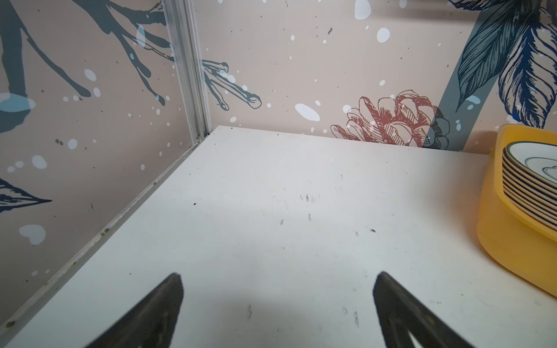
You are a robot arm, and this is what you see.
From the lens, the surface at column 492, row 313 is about 7 in away.
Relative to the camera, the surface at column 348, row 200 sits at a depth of 12 in.
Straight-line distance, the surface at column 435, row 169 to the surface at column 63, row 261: 24 in.
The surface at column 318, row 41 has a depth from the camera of 16 in.
